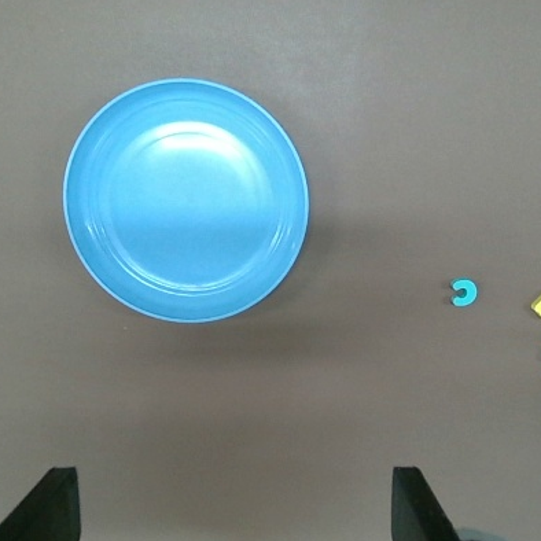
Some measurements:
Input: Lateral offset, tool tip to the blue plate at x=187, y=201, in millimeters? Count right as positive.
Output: -61
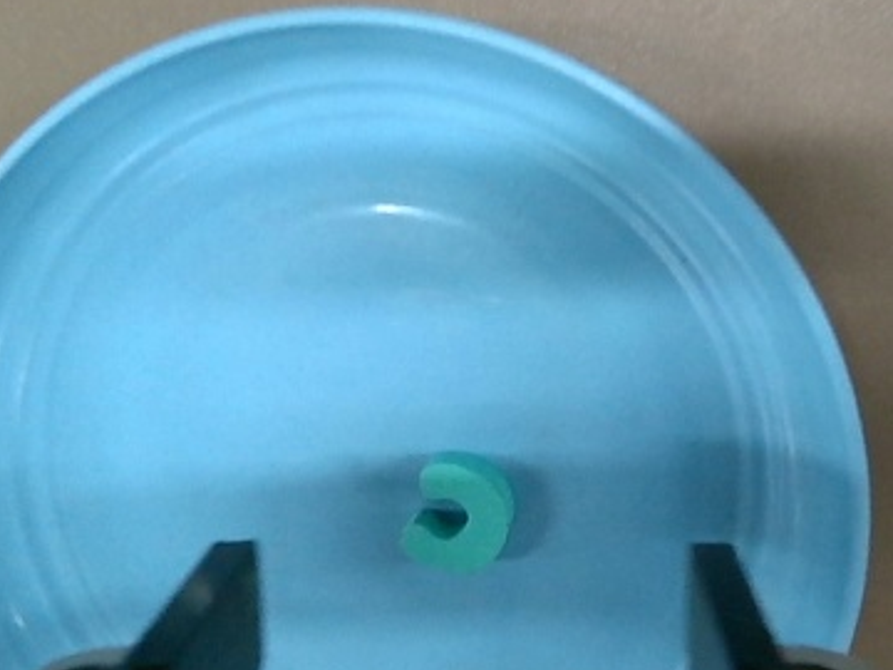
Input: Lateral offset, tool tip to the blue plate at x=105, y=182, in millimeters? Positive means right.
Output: -79
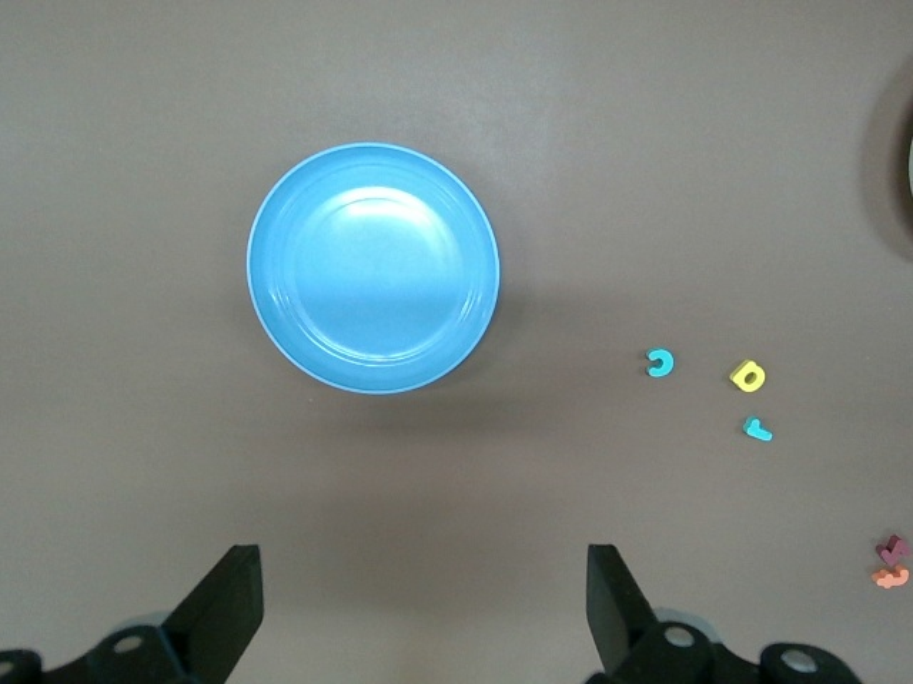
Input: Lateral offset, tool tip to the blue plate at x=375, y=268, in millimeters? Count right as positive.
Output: -60
